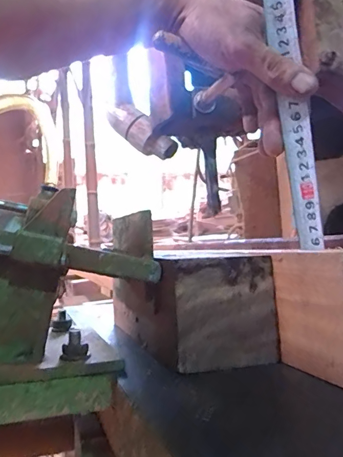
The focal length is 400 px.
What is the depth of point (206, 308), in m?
0.30
